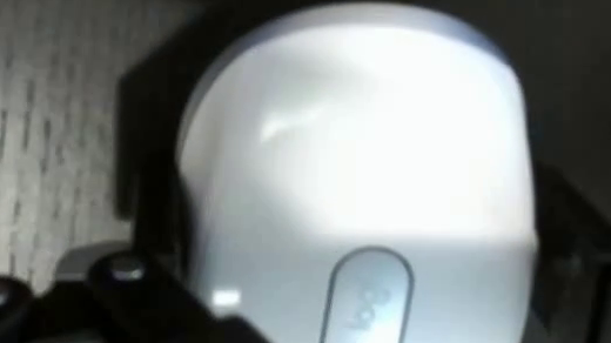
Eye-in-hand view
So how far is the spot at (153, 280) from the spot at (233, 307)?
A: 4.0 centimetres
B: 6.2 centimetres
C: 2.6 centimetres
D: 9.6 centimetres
C
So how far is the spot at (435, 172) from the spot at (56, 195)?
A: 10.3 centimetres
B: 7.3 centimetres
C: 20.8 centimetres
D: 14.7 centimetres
B
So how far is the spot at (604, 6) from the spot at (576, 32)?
0.7 centimetres
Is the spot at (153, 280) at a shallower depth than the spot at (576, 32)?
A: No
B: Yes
B
